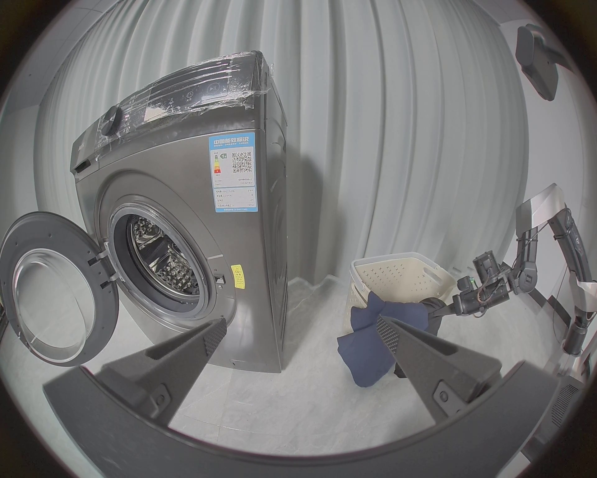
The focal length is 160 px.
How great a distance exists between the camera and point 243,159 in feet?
0.645

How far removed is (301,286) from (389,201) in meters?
0.695

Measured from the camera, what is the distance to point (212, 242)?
0.839ft

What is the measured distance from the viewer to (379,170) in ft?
2.273

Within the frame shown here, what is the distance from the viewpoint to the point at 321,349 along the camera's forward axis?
0.587 metres

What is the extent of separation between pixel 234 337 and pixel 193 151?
432 mm

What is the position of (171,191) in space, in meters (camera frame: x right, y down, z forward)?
(-0.209, -0.078, 0.217)

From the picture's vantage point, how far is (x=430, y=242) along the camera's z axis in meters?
0.875

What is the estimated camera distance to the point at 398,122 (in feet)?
1.954

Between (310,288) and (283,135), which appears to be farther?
(310,288)

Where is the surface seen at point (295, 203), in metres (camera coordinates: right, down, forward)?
(-0.016, -0.177, 0.799)

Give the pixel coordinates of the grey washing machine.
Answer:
(249, 261)

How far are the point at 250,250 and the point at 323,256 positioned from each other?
0.661 m

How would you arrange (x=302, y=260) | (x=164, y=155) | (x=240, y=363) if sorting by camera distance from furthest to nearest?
(x=302, y=260), (x=240, y=363), (x=164, y=155)

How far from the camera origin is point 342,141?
688 millimetres

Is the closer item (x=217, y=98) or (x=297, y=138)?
(x=217, y=98)

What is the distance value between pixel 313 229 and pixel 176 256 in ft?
2.177

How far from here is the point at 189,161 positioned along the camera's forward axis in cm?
19.4
